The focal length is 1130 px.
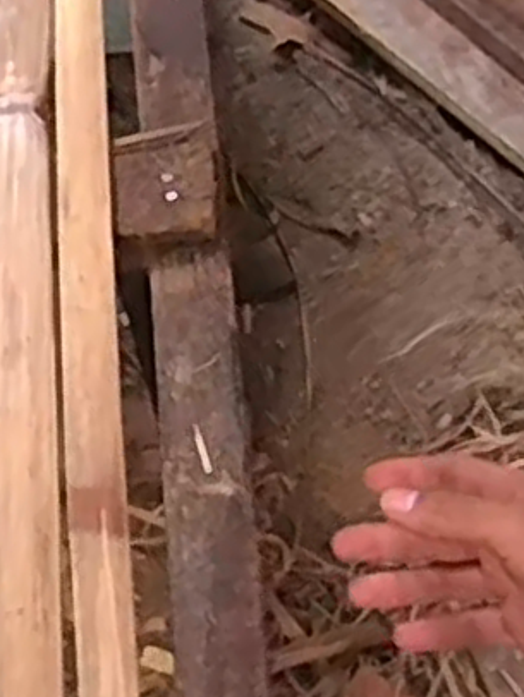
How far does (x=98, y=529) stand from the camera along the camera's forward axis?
0.51m

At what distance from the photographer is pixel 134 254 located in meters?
0.60

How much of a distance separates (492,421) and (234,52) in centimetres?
43.6

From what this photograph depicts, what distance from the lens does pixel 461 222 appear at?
39.49 inches

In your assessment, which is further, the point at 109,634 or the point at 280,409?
the point at 280,409

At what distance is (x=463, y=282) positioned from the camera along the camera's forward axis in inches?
38.72

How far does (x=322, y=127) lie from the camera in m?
1.05

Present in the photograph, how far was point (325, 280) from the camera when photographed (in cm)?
98.1

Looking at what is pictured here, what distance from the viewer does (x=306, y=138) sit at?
1.04m

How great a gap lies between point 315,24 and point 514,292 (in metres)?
0.33

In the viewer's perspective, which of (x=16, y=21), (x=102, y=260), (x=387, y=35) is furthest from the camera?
(x=387, y=35)

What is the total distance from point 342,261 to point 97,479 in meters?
0.50

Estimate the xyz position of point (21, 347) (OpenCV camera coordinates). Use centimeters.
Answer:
(-11.8, -0.1, 55.3)

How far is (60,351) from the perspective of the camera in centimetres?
55.0

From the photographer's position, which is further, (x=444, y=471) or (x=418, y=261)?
(x=418, y=261)

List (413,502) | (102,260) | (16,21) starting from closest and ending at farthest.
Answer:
(413,502)
(102,260)
(16,21)

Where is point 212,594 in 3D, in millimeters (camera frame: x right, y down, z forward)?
(-23, 114, 526)

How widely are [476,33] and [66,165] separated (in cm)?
53.8

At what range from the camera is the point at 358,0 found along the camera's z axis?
3.421ft

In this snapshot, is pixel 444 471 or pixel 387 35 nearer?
pixel 444 471

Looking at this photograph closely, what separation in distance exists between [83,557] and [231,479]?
0.270 feet

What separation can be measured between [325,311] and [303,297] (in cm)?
2.2

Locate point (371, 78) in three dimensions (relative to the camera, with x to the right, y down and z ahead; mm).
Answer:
(102, -252, 1050)
